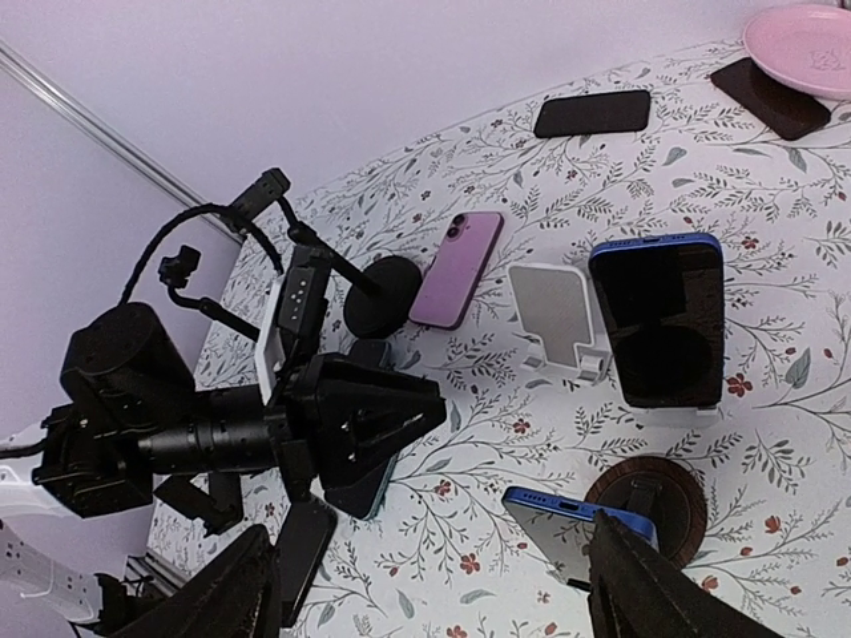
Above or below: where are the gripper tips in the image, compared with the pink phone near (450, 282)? Below
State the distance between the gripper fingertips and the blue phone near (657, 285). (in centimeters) About 18.1 cm
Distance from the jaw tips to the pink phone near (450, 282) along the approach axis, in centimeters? About 39.4 cm
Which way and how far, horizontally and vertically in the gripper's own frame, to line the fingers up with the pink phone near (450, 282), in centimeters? Right by 2.5 cm, down by 8.7 cm
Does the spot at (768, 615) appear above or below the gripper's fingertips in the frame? Below
